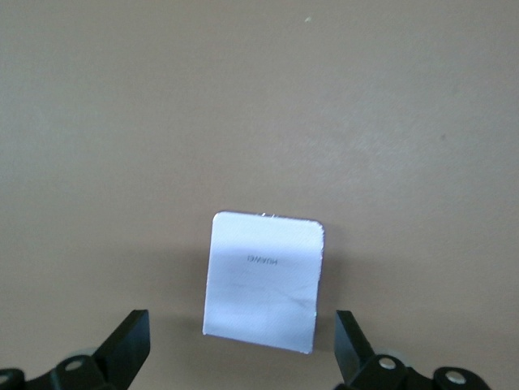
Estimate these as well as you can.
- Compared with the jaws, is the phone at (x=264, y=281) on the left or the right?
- Right.
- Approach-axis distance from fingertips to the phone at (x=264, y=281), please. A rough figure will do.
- Around 4 cm.
